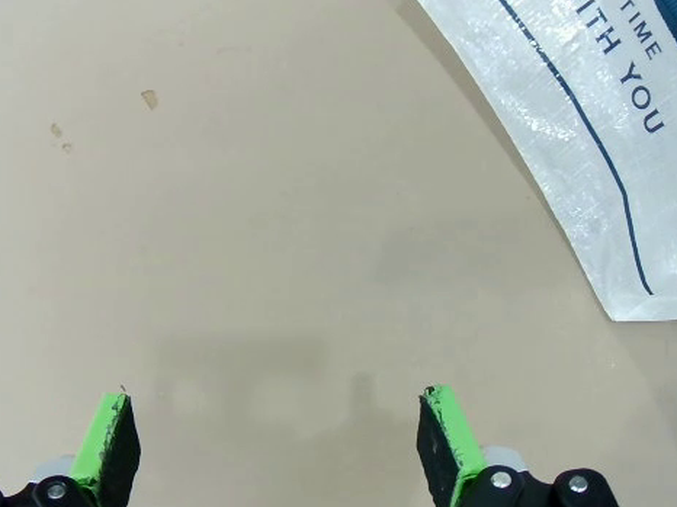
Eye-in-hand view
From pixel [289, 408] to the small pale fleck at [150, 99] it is 19 centimeters.
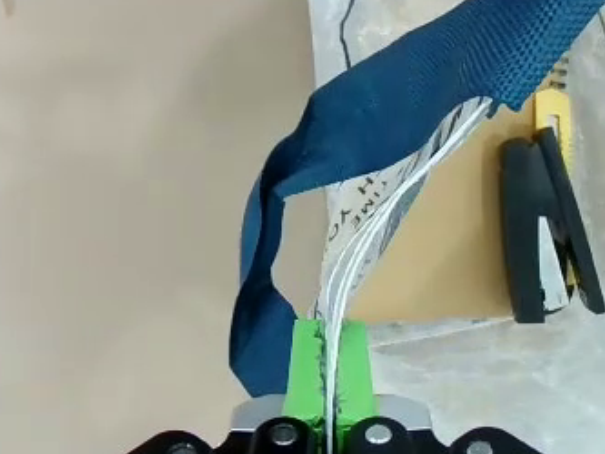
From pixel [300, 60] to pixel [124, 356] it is 21 centimeters.
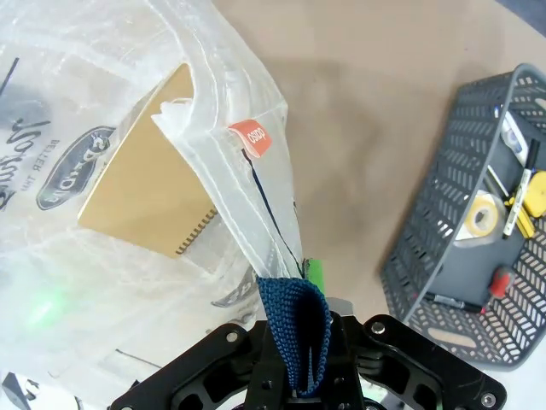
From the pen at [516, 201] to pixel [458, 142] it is 13 centimeters.
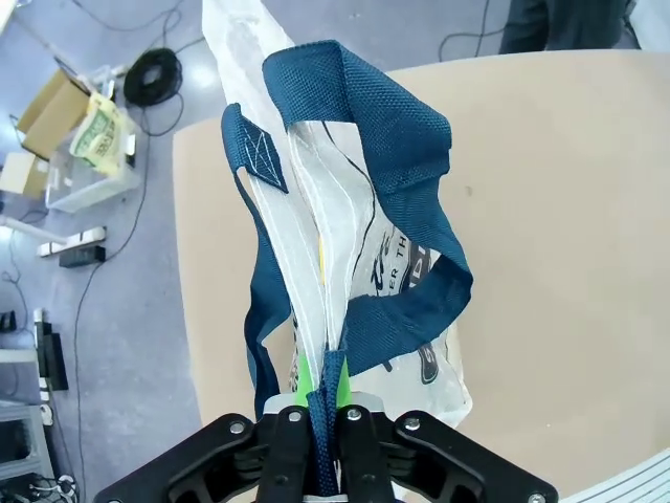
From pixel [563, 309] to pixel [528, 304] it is 5 centimeters.
